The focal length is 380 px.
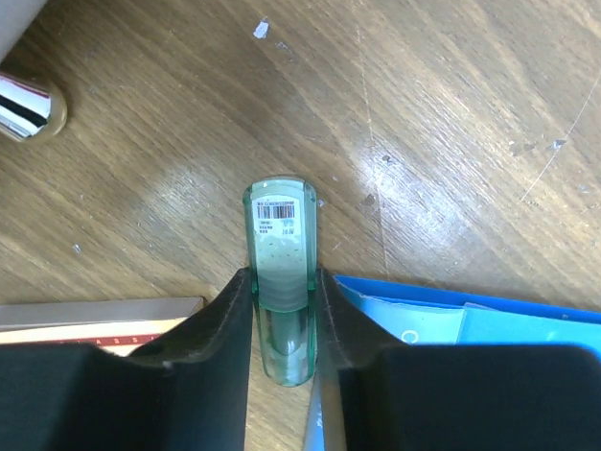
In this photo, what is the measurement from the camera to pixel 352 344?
0.076 m

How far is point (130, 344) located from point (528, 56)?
0.177 metres

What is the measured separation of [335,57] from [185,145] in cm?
6.4

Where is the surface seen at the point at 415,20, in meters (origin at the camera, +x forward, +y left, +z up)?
(0.128, -0.039, 0.070)

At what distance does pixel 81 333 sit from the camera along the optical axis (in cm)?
14.0

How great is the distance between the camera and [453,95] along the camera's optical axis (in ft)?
0.438

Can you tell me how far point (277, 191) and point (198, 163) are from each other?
1.38 inches

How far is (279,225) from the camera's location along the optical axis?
0.134 metres

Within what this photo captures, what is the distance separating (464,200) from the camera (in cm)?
14.2

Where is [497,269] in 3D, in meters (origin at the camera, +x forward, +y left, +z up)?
(0.147, -0.078, -0.017)

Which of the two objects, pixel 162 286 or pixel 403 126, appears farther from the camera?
pixel 162 286

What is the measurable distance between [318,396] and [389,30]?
0.146 m

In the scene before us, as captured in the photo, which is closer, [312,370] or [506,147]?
[506,147]

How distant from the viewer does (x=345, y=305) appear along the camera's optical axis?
0.103 meters

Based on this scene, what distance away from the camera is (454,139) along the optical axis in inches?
5.39

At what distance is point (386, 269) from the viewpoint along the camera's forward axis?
150mm
